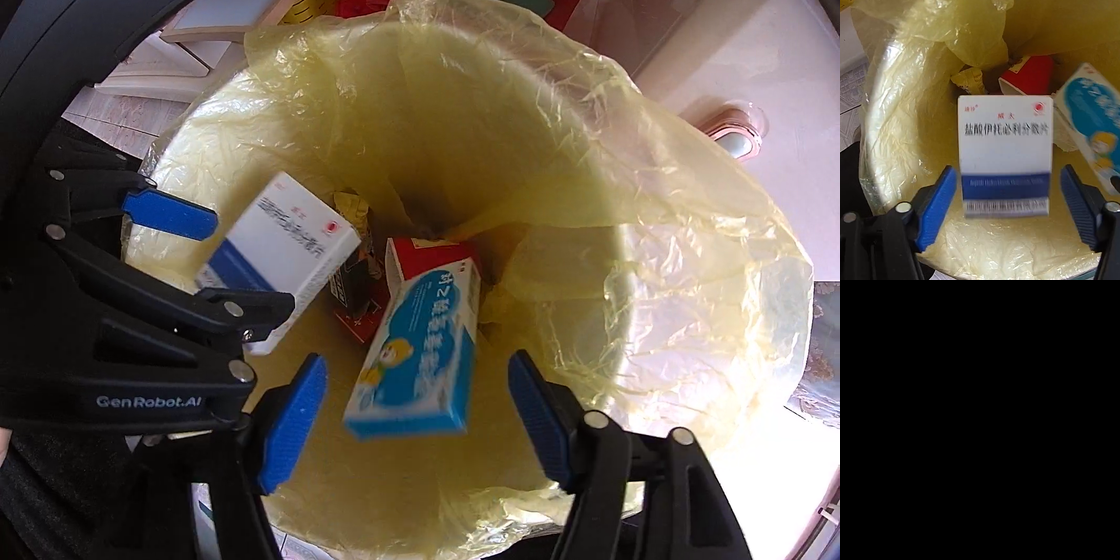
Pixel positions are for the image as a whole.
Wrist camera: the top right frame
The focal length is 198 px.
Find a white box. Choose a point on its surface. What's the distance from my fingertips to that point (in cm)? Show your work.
Where the fingertips would meet: pixel (1007, 169), depth ≈ 13.1 cm
White box: pixel (1005, 152), depth ≈ 9.4 cm
Ahead = object depth - fingertip depth = 9.4 - 13.1 = -3.7 cm
Right of the fingertips ≈ -0.1 cm
Down from the fingertips ≈ -1.8 cm
Distance = √(ahead² + right² + down²) = √((-3.7)² + (-0.1)² + (-1.8)²) = 4.1 cm
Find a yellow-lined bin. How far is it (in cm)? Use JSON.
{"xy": [888, 146], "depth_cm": 7.9}
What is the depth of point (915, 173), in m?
0.10
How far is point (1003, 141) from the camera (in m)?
0.09
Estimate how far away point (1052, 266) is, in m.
0.13
